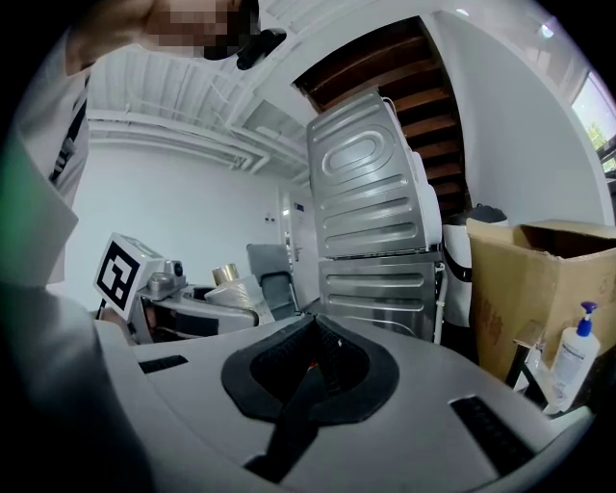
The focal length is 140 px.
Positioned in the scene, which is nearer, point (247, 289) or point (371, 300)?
point (247, 289)

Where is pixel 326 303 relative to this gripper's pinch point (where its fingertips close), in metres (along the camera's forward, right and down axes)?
(0.573, 0.074, 0.233)

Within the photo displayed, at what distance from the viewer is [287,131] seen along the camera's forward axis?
1.666 meters

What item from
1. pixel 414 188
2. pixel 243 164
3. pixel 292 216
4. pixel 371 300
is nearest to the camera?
pixel 414 188

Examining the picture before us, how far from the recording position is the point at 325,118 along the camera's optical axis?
654 mm

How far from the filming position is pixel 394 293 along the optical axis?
0.483m

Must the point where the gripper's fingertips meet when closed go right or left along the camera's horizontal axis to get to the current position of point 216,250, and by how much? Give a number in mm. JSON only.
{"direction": "left", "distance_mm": 1129}

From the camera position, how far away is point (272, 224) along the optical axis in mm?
2199

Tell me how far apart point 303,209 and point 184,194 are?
1880 millimetres

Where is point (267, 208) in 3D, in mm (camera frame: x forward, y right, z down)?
(2148, -708, -572)

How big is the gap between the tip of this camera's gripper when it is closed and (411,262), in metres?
0.488

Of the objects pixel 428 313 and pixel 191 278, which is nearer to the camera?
pixel 428 313

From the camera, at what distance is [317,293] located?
8.631 ft

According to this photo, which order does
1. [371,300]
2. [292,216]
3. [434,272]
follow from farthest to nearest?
[292,216] > [371,300] > [434,272]

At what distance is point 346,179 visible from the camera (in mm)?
599

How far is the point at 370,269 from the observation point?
545 mm

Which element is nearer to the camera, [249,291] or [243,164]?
[249,291]

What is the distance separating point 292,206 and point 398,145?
6.959ft

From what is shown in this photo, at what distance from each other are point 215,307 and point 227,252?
1.783m

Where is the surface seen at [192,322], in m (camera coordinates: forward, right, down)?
(0.102, -0.112, 0.071)

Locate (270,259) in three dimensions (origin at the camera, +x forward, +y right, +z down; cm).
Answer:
(188.5, -56.0, 18.7)

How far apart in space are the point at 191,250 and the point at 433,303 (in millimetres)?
1961

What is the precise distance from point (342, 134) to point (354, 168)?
0.697ft

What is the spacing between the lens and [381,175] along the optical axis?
504 mm

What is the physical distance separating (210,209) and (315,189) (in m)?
1.487

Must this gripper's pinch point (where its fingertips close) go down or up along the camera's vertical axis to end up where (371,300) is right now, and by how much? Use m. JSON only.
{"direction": "down", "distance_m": 0.170}

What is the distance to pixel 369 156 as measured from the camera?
0.529 metres
